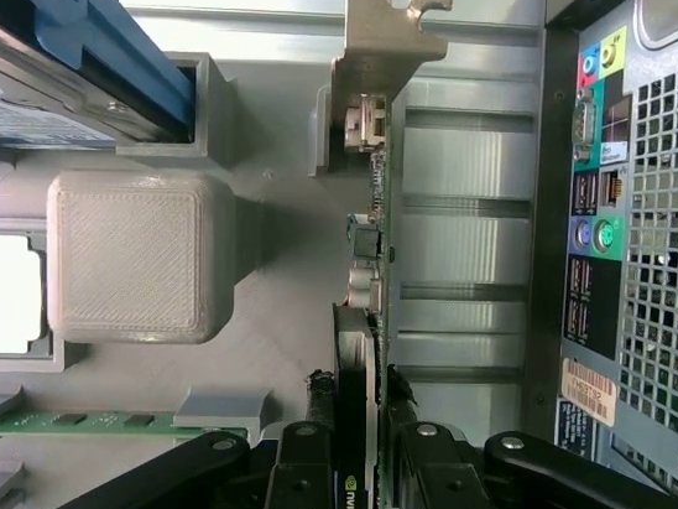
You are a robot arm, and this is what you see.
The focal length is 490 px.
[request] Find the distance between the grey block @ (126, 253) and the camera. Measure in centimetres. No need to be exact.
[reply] 8 centimetres
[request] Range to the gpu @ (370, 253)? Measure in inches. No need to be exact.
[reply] 6 inches
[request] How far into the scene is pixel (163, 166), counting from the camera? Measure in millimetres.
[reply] 202 millimetres
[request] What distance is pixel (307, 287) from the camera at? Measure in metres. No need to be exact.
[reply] 0.22 metres
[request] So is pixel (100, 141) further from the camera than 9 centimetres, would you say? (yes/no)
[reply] Yes
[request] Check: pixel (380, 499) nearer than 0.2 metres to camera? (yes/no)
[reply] Yes
